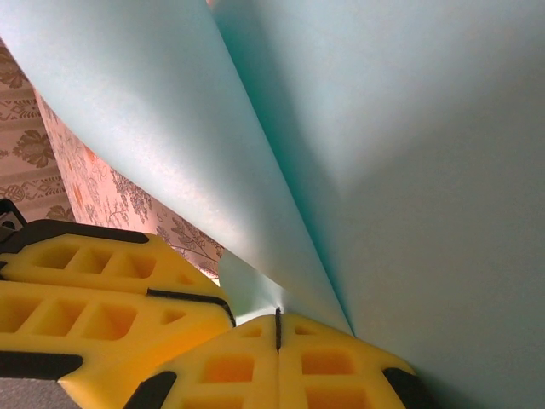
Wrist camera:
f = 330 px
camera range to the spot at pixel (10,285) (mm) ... 84
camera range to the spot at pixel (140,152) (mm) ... 67
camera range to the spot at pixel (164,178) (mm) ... 69
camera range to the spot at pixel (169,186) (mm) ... 69
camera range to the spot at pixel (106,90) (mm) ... 61
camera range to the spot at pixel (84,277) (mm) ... 91
